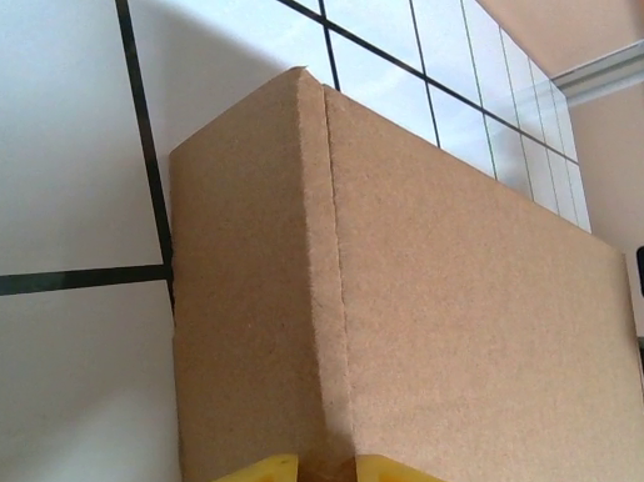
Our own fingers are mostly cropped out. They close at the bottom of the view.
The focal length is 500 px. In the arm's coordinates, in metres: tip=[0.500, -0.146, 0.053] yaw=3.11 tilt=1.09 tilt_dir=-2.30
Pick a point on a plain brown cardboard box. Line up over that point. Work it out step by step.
Plain brown cardboard box: pixel (379, 301)
Going straight down, the gripper lands at: (217, 475)
Offset right in the image: about 0.010 m
Offset up in the image: about 0.036 m
Image right, in the arm's axes = (cos(yaw), sin(yaw)) = (cos(3.11), sin(3.11)) = (-1.000, 0.032)
Image up, in the arm's axes = (-sin(yaw), cos(yaw)) = (-0.032, -1.000)
Move = offset right * image right + offset up * image up = 0.010 * (-1.000, 0.032) + 0.036 * (-0.032, -1.000) = (-0.011, -0.036) m
New position = tip + move = (0.500, -0.146) + (-0.011, -0.036) = (0.489, -0.182) m
Distance to move = sqrt((-0.011)^2 + (-0.036)^2) = 0.038 m
Lined up already (within 0.02 m)? 0.038 >= 0.02, so no
